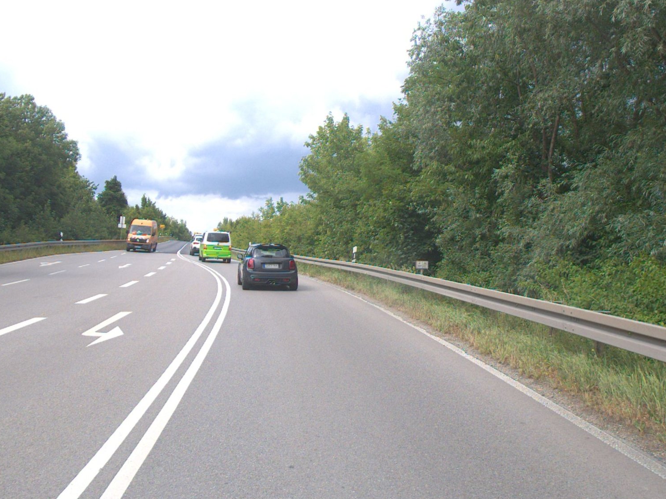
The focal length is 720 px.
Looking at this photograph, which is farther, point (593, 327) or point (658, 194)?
point (658, 194)

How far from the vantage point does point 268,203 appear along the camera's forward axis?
6150cm

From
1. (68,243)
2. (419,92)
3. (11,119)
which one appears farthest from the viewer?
(11,119)

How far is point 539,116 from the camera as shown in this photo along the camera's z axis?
1857 centimetres

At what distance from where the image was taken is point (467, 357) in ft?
31.2

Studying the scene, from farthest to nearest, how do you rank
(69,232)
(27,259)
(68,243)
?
(69,232) → (68,243) → (27,259)

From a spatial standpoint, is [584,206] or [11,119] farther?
[11,119]

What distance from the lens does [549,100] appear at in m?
18.9

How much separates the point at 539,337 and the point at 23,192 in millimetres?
52916

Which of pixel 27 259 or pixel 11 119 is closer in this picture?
pixel 27 259

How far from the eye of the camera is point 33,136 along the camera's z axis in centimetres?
5996

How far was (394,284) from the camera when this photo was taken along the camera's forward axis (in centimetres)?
2034

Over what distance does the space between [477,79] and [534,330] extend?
14.0 m

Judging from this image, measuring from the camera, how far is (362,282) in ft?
77.3

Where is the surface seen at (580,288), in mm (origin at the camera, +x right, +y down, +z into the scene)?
(3991, 604, 11723)

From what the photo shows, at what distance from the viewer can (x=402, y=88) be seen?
1048 inches

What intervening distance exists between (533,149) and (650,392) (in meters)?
15.9

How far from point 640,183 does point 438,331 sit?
5.97 m

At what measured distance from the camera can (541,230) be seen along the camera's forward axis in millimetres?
16058

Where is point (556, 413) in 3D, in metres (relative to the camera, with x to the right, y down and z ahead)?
(2.02, 1.41, 6.55)

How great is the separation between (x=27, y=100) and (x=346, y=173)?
39568mm

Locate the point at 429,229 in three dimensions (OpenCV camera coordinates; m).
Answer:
(3.75, -0.72, 28.09)

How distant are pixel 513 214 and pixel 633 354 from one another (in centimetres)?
1249
